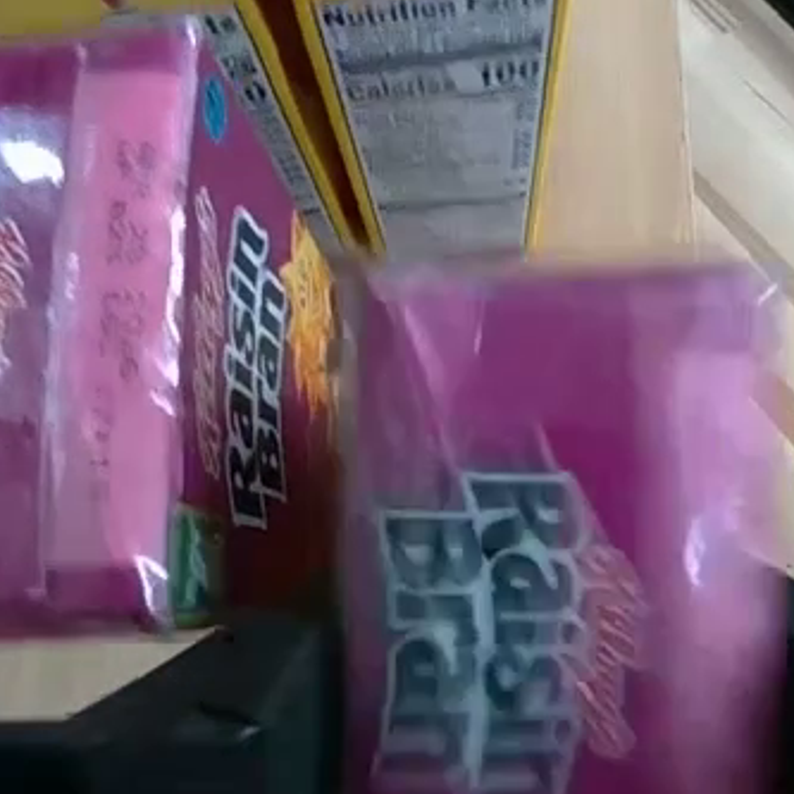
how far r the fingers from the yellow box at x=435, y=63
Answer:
My estimate: 0.081 metres.
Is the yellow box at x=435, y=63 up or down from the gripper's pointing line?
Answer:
It's up.
